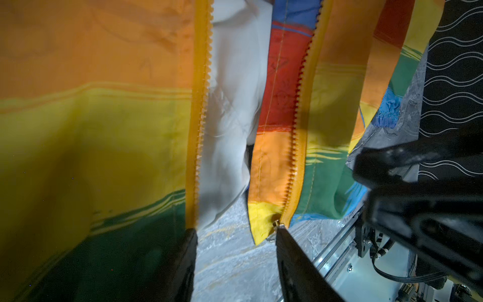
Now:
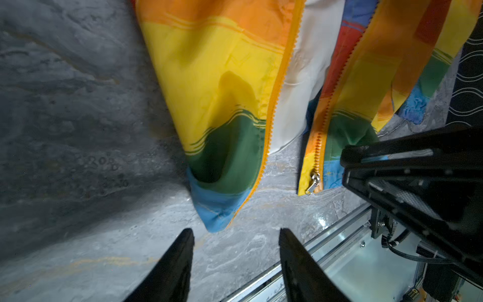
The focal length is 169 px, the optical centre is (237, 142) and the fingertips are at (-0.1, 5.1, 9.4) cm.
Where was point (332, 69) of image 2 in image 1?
[272, 90]
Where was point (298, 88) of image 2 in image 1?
[224, 141]
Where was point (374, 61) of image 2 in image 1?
[337, 74]
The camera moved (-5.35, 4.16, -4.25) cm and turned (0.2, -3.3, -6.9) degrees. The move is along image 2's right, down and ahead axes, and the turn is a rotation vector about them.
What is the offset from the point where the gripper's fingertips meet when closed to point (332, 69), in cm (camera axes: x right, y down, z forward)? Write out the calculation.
Same point in image 1: (272, 90)
Lens distortion: small
Corrected for the turn = (272, 90) rotated by (-0.2, 3.3, 6.9) degrees = (288, 95)
Shift in x = 288 - 332 = -44 px
Pixels from centre = 288 - 237 = 51 px
Depth = (focal length · move right - pixels from centre · move ahead) / shift = (169 · (-5.35) - 51 · (-4.25)) / (-44) = (-904.15 - (-216.75)) / (-44) = -687.4 / (-44) = 15.6 cm
Right of the camera ≈ 8.8 cm
Down from the camera ≈ -6.4 cm
Offset = (right, down, depth) - fingertips = (8.8, -6.4, 15.6) - (-0.1, 5.1, 9.4) = (8.9, -11.5, 6.2) cm
Between the fingers? no
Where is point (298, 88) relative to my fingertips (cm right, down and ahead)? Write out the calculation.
Same point in image 1: (224, 141)
Lens distortion: small
Corrected for the turn = (224, 141) rotated by (-0.2, 3.3, 6.9) degrees = (234, 141)
Shift in x = 234 - 298 = -64 px
Pixels from centre = 234 - 237 = -3 px
Depth = (focal length · move right - pixels from centre · move ahead) / shift = (169 · (-5.35) - (-3) · (-4.25)) / (-64) = (-904.15 - 12.75) / (-64) = -916.9 / (-64) = 14.3 cm
Right of the camera ≈ 5.1 cm
Down from the camera ≈ -4.3 cm
Offset = (right, down, depth) - fingertips = (5.1, -4.3, 14.3) - (-0.1, 5.1, 9.4) = (5.2, -9.4, 4.9) cm
Between the fingers? no
